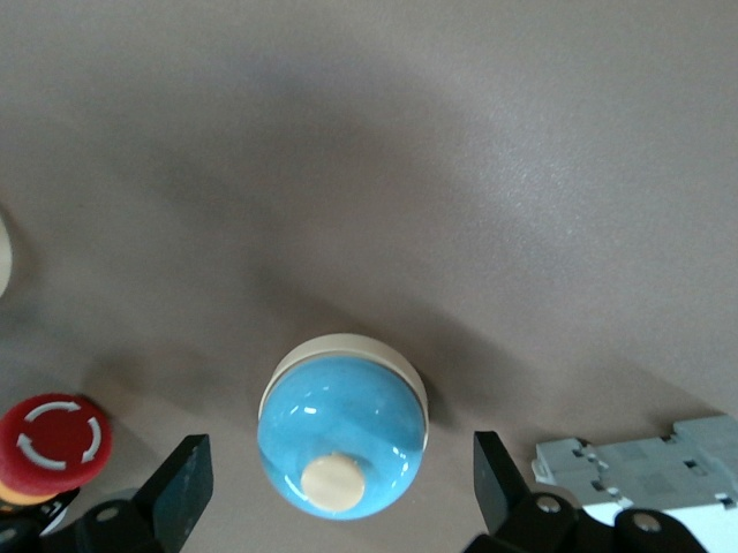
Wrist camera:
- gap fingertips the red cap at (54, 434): 10 cm.
